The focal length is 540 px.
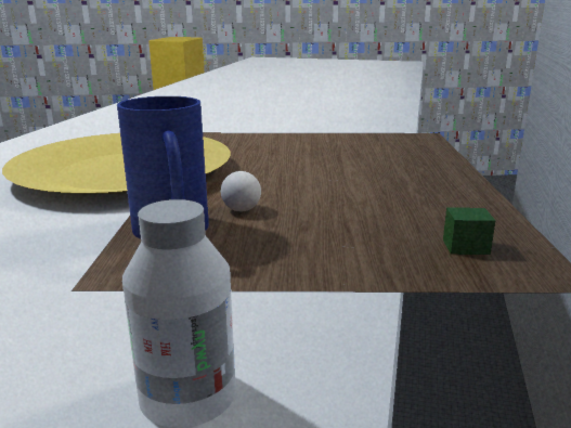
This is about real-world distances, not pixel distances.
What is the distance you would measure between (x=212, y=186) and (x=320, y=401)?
365 millimetres

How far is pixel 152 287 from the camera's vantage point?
247mm

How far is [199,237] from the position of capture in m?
0.26

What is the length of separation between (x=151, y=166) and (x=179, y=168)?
4.2 centimetres

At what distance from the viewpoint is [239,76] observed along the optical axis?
4.778ft

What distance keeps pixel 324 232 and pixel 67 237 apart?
0.752ft

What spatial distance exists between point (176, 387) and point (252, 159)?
0.48 m

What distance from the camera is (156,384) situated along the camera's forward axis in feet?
0.87

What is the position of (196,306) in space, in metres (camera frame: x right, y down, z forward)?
(-0.041, 0.042, 0.250)

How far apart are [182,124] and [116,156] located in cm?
30.4

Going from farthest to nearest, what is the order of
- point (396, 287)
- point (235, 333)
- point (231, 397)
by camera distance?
1. point (396, 287)
2. point (235, 333)
3. point (231, 397)

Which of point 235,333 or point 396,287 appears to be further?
point 396,287

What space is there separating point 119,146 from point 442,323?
4.323 ft

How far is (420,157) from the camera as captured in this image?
2.366 feet

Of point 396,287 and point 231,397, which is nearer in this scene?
point 231,397

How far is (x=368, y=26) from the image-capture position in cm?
278.8

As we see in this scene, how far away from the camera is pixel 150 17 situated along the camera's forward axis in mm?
2656

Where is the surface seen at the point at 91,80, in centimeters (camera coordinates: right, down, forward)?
(-96.4, -66.3, 273.2)

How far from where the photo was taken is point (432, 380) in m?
1.48

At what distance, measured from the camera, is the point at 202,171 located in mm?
480

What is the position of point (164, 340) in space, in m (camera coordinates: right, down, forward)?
(-0.056, 0.059, 0.253)

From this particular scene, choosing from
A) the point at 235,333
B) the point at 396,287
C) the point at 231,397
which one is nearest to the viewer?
the point at 231,397
